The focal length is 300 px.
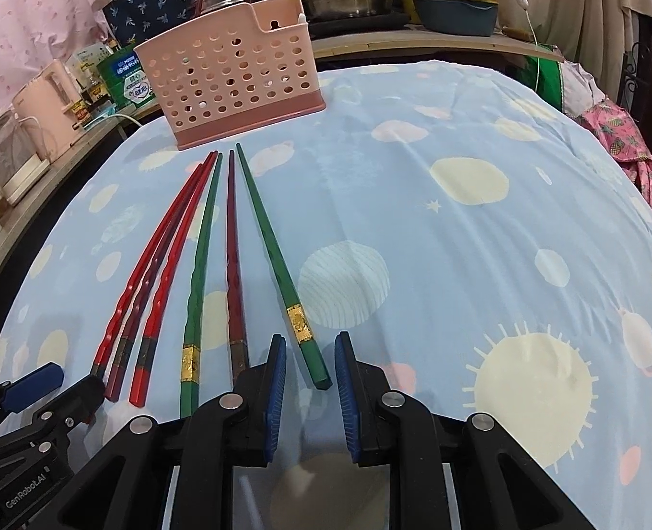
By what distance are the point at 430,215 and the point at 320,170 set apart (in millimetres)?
89

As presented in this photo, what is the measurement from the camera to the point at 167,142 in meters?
0.338

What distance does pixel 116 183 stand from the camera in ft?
0.953

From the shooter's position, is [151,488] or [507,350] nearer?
[151,488]

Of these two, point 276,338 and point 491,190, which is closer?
point 276,338

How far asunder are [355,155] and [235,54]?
0.575ft

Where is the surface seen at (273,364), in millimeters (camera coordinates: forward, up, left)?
(96, -34, 18)

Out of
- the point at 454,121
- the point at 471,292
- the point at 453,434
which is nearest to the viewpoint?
the point at 453,434

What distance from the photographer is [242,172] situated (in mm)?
233

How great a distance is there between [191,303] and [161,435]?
9.9 cm

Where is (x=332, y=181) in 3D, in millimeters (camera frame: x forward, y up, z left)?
(199, 58, -5)

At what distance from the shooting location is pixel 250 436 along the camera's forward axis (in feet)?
0.215

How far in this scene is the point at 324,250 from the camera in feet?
0.528

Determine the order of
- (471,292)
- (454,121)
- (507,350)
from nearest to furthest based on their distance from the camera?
(507,350) < (471,292) < (454,121)

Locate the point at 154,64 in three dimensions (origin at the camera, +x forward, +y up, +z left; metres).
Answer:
(0.226, 0.218, 0.180)

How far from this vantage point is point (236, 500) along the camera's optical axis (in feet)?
0.288

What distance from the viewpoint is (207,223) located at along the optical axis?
0.643ft

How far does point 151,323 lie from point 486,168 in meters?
0.241

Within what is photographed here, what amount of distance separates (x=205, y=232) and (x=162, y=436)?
15.0cm

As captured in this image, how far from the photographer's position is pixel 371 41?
0.493 metres

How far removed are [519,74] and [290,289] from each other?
0.900m

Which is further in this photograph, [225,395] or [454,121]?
[454,121]

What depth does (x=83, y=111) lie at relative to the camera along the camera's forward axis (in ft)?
2.211
